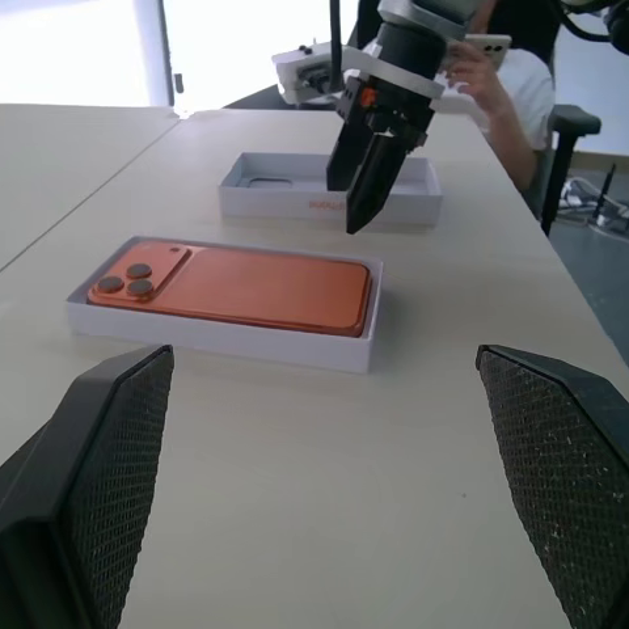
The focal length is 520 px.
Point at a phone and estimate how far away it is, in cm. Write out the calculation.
Location: (285, 291)
Edges: (107, 270), (367, 300)
Apparent size = √((367 − 107)² + (300 − 270)²) = 262 px
Real size ≈ 16.1 cm
Distance = focal length × real size / apparent size = 520 × 16.1 / 262 = 32.0 cm
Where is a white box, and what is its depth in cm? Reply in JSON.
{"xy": [249, 341], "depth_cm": 28.0}
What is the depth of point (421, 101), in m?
0.339
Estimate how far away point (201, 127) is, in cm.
68.6
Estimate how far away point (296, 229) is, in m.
0.417
